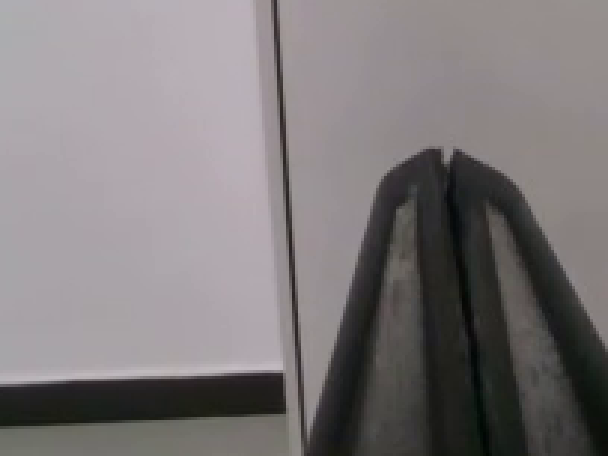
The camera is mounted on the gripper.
State how much farther from the camera the surface at column 108, row 418 is than the surface at column 320, row 132.
A) 24.2 inches
B) 13.7 inches
A)
Depth estimate for the surface at column 323, row 287, please.
A) 50.8 inches
B) 6.5 inches
C) 25.6 inches
D) 12.8 inches
C)
Compute the norm of the vector from the surface at column 236, row 159 to the surface at column 108, row 418.
A) 24.2 inches
B) 7.3 inches
C) 16.3 inches
D) 10.9 inches
C)
Checking: how far is the surface at column 135, row 213 from my camera right now?
A) 18.8 inches
B) 38.8 inches
B)
Compute the depth of the surface at column 236, row 159 in camera coordinates.
A) 21.4 inches
B) 37.2 inches
B)
How far from the surface at column 320, row 132 is the surface at column 323, row 287?
A) 5.0 inches
B) 2.8 inches
C) 8.8 inches
D) 15.7 inches
A)
